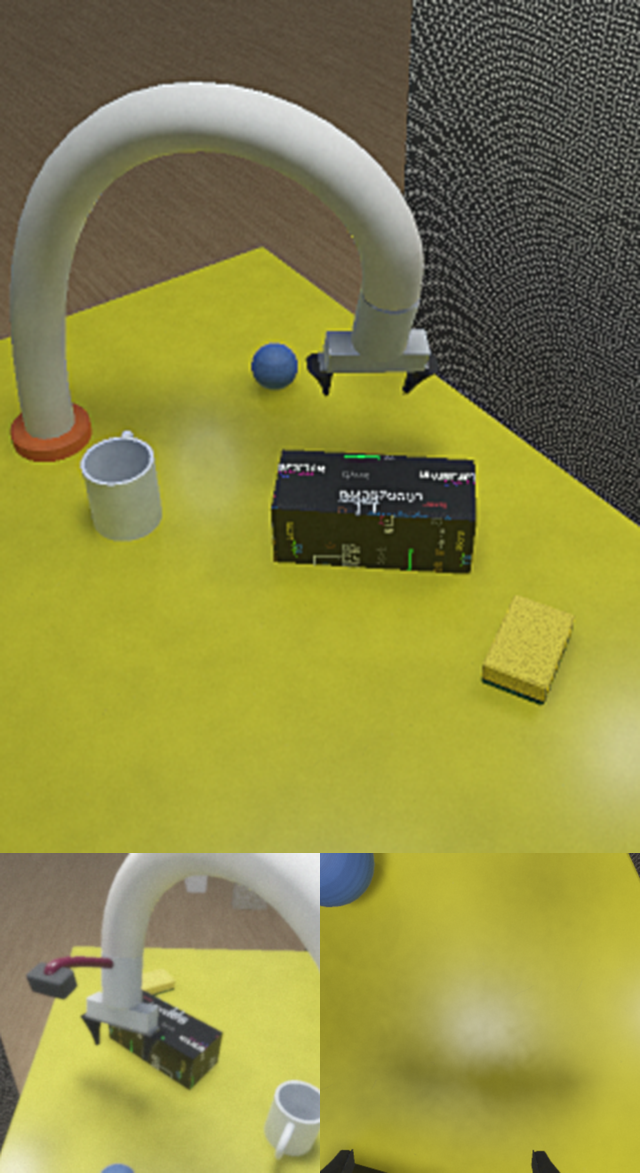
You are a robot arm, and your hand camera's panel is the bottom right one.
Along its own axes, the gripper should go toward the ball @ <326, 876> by 7 centimetres left and 12 centimetres up.
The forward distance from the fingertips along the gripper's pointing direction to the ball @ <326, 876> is 8 centimetres.
